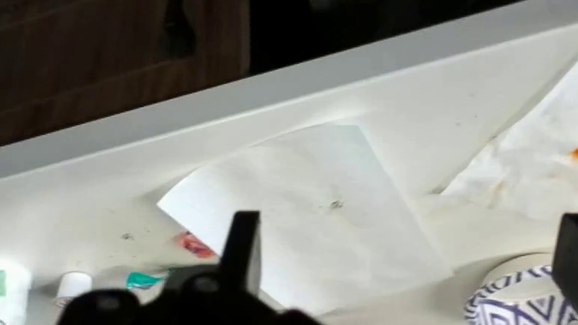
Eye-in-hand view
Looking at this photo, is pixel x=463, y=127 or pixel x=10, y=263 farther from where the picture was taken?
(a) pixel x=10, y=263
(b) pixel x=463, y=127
(a)

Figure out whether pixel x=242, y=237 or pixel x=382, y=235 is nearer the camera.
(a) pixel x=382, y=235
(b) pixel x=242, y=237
(b)

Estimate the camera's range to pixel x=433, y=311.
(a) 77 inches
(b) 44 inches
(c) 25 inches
(c)

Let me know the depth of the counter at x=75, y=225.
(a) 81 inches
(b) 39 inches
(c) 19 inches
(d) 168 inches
(c)

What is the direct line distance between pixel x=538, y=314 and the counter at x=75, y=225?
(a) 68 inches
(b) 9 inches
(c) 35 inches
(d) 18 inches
(d)

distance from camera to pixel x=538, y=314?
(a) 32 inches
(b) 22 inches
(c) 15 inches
(b)

